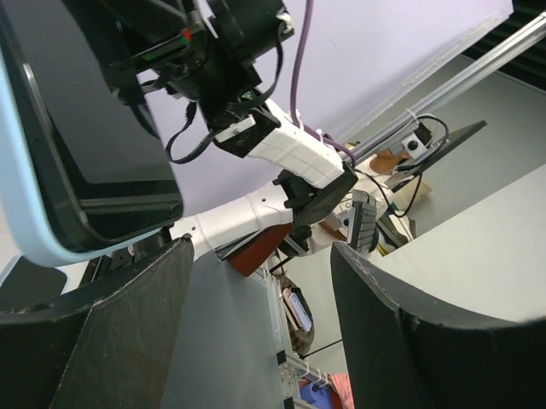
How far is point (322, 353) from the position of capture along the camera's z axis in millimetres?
2441

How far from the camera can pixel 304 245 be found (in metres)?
1.61

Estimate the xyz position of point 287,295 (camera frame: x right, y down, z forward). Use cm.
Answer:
(6.6, 34.5, 133.3)

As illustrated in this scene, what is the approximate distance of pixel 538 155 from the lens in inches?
96.07

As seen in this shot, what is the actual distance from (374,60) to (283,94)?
0.22 meters

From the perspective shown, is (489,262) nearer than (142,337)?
No

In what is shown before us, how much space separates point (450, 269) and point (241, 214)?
222.4cm

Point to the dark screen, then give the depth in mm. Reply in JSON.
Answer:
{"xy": [86, 128], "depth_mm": 108}

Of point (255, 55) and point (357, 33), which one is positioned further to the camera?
point (357, 33)

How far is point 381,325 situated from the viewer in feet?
0.26

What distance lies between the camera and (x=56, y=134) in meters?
0.09

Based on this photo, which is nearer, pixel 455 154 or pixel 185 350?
pixel 185 350

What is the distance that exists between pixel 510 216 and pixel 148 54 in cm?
268.5

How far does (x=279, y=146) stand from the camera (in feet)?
1.31

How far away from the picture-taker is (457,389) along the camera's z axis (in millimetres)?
54

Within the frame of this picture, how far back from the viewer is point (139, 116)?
146mm

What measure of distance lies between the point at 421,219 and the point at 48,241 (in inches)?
116.04

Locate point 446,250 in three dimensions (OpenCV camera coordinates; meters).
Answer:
(1.262, 0.301, 2.397)
